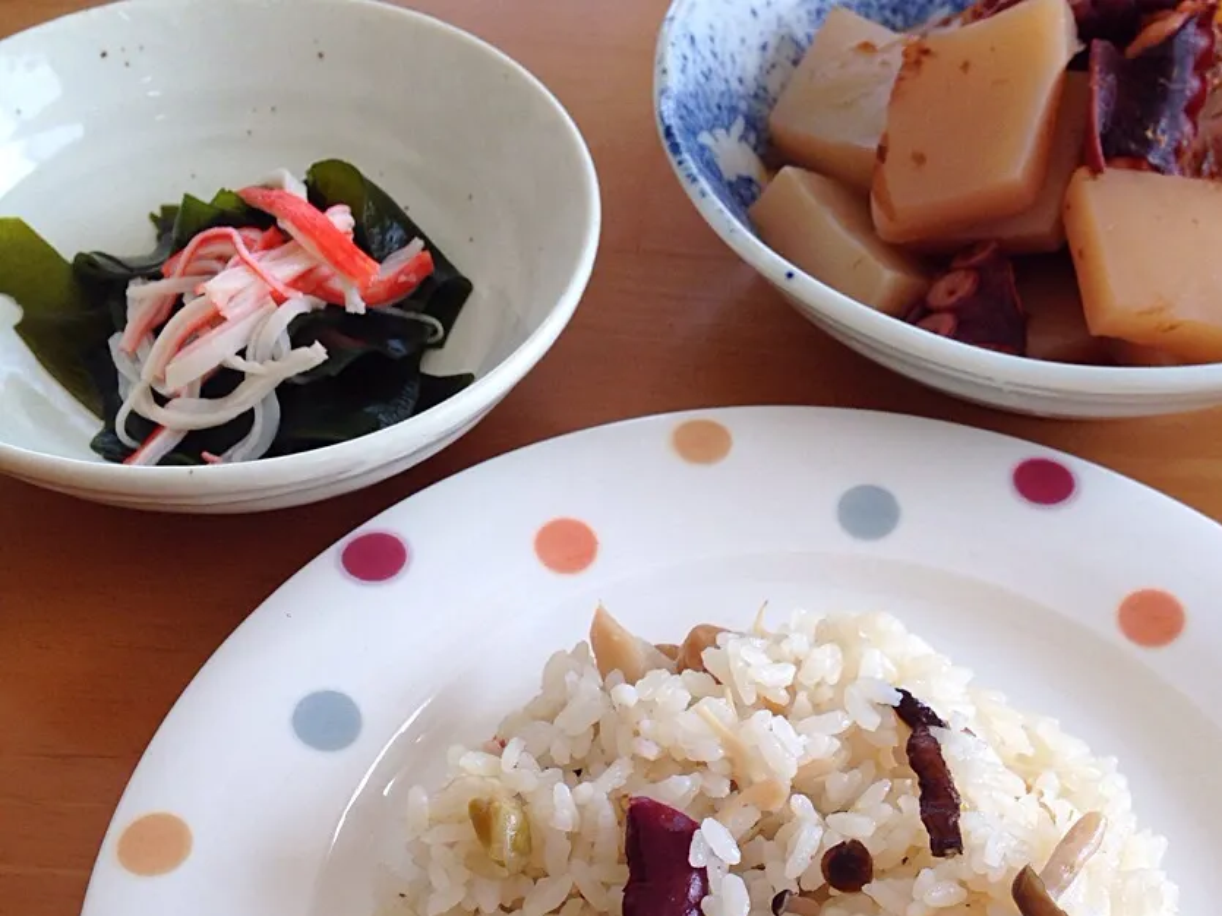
**From this vantage point, how far off is the imitation crab stick seen at (315, 233), in mm? Answer in JSON.**
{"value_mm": 354}

